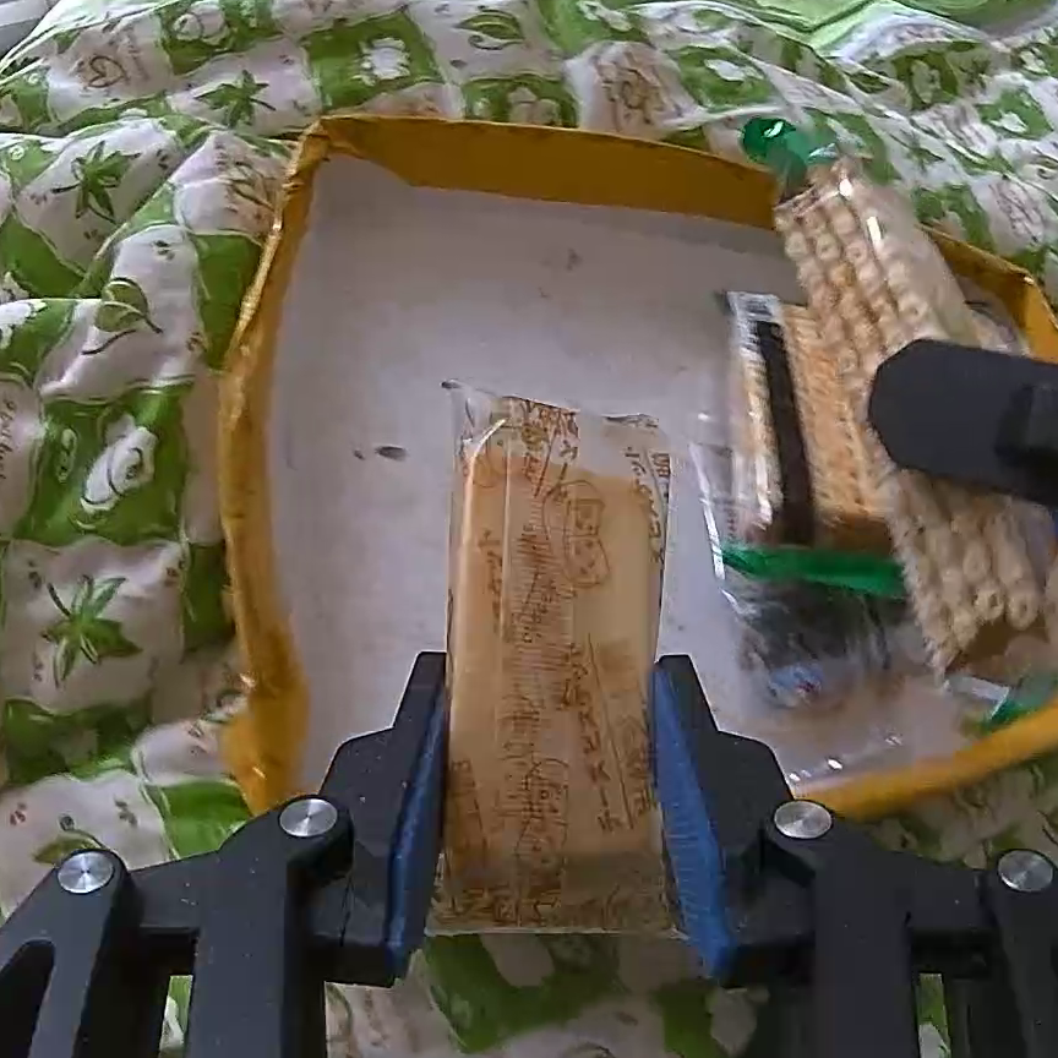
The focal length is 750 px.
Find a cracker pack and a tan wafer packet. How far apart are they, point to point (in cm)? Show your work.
Cracker pack: pixel (881, 320), depth ~ 10.7 cm
Tan wafer packet: pixel (556, 601), depth ~ 11.1 cm
Offset across the image ~ 6.6 cm
Depth offset = 11.1 - 10.7 = 0.4 cm
Straight-line distance = sqrt(offset across the image**2 + depth offset**2) = sqrt(6.6**2 + 0.4**2) = 6.6 cm
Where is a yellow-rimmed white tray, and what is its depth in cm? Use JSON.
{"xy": [513, 154], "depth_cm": 21.3}
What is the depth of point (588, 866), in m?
0.098
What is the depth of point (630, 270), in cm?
23.9
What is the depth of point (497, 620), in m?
0.108
